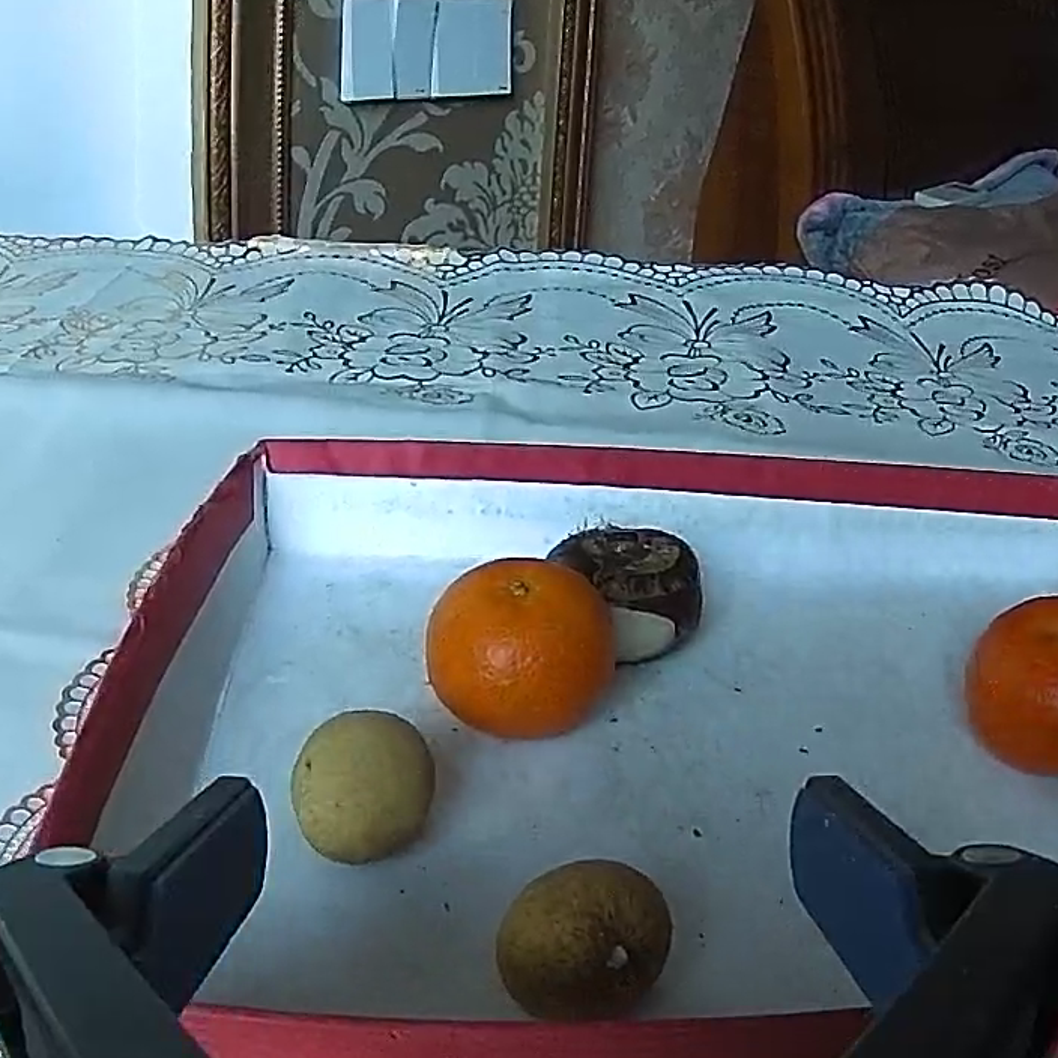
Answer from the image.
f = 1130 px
Q1. With the gripper camera fixed, should the red-rimmed tray located at [855, 580] be shifted right or left to centre it horizontally? Return JSON.
A1. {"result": "left"}

Q2. If the robot picked up the red-rimmed tray located at [855, 580] and set it down at the yellow-green fruit located at [362, 777], would the object move farther from the camera or closer to the camera? Return JSON.
A2. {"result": "closer"}

Q3. The gripper's maximum opening is 5.9 centimetres. Is the yellow-green fruit located at [362, 777] too wide to go between the fingers? Return JSON.
A3. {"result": false}

Q4. Going by the photo, to move the red-rimmed tray located at [855, 580] to where the yellow-green fruit located at [362, 777] is, would you go right or left? Return JSON.
A4. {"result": "left"}

Q5. Relative to the photo, should the round brown-green fruit located at [580, 947] be pushed down or up so it arrives at the yellow-green fruit located at [362, 777]? Return JSON.
A5. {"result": "up"}

Q6. Taking the round brown-green fruit located at [580, 947] as the reference, is the red-rimmed tray located at [855, 580] closer or farther from the camera's point of view? Return JSON.
A6. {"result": "farther"}

Q7. In this photo, with respect to the round brown-green fruit located at [580, 947], does the yellow-green fruit located at [362, 777] appear left or right? Return JSON.
A7. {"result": "left"}

Q8. The direction from the red-rimmed tray located at [855, 580] to the yellow-green fruit located at [362, 777] in the image: down or up? Return JSON.
A8. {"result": "down"}

